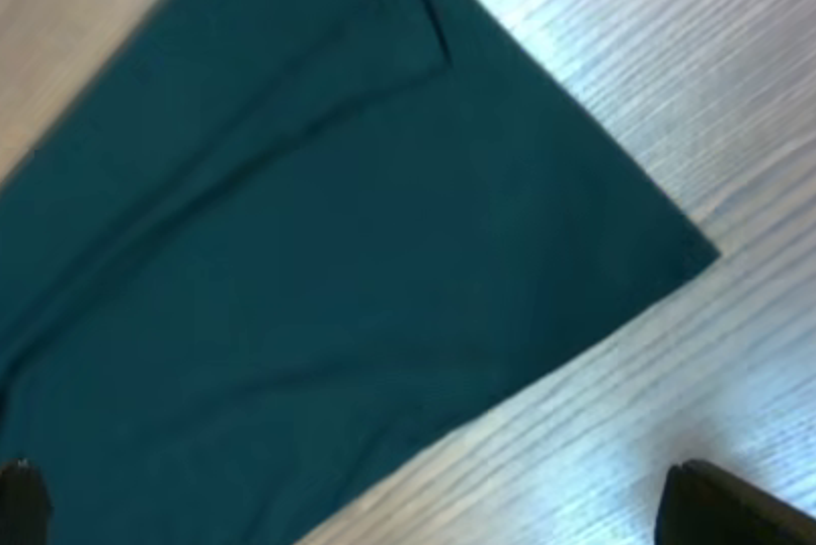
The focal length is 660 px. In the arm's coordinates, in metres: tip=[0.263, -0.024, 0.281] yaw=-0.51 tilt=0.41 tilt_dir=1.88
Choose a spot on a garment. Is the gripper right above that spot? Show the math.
Garment: at (320, 231)
Going straight down, the gripper lands at: (512, 240)
Gap right in the picture ≈ -0.115 m
Gap up in the picture ≈ -0.001 m
Picture right, in the arm's axes = (cos(yaw), sin(yaw)) = (cos(-0.51), sin(-0.51)) = (0.873, -0.488)
Picture up, in the arm's axes = (-sin(yaw), cos(yaw)) = (0.488, 0.873)
Move = gap right · picture right + gap up · picture up = -0.115 · (0.873, -0.488) + (-0.001) · (0.488, 0.873) = (-0.101, 0.055) m
Target = tip + move = (0.263, -0.024) + (-0.101, 0.055) = (0.162, 0.031) m
Distance to move = √((-0.101)² + 0.055²) = 0.115 m
Lined up (within 0.02 m)? 0.115 ≥ 0.02, so no
